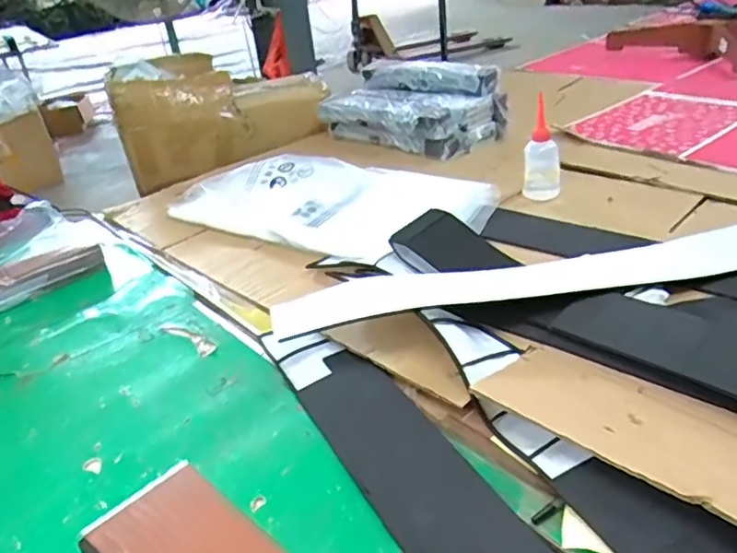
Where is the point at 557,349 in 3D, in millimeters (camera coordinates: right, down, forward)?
(217, 84, 697)

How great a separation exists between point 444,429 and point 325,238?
460 mm

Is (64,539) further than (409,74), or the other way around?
(409,74)

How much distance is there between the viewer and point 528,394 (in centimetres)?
59.3

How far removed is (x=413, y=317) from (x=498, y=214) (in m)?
0.404

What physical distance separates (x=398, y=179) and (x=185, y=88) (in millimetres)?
647

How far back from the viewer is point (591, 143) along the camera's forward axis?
1232mm

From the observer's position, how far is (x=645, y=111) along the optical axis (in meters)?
1.330

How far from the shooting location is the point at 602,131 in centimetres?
126.9

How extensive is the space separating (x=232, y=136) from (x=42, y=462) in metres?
0.971

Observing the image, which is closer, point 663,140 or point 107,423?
point 107,423

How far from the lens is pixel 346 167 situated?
1139mm

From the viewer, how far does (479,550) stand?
1.636 feet

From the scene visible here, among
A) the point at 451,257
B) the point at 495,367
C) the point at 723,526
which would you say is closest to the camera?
the point at 723,526

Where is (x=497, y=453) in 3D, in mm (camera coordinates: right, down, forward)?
(125, 172, 590)

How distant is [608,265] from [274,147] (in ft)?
2.997

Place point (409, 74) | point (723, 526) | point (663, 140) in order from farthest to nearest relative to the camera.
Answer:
1. point (409, 74)
2. point (663, 140)
3. point (723, 526)

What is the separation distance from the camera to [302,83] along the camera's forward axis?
1.580 metres

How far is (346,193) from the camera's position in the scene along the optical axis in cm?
109.2

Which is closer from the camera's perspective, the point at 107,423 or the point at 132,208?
the point at 107,423

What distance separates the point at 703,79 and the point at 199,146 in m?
1.249

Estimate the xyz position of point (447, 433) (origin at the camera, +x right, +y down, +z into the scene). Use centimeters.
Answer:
(8.0, 15.9, 61.8)

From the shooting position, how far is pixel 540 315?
0.723 meters
